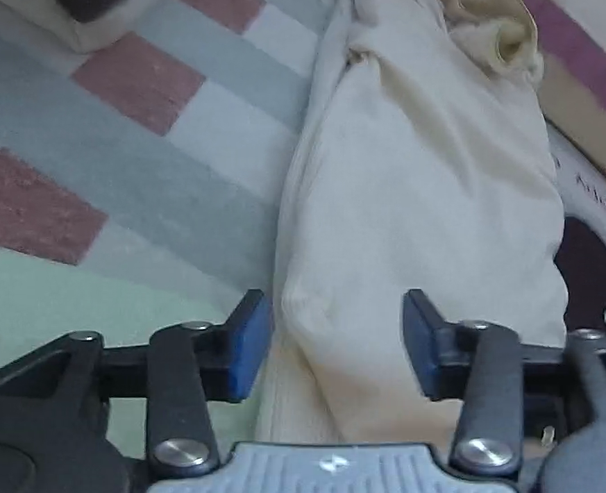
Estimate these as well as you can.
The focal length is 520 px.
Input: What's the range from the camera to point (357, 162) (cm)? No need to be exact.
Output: about 34 cm
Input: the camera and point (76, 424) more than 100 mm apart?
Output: no
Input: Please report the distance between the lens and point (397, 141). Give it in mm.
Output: about 378 mm
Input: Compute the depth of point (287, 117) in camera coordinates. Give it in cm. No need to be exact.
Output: about 35 cm
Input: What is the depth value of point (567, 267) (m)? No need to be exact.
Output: about 0.45 m
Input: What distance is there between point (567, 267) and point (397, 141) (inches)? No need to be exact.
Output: about 9 in
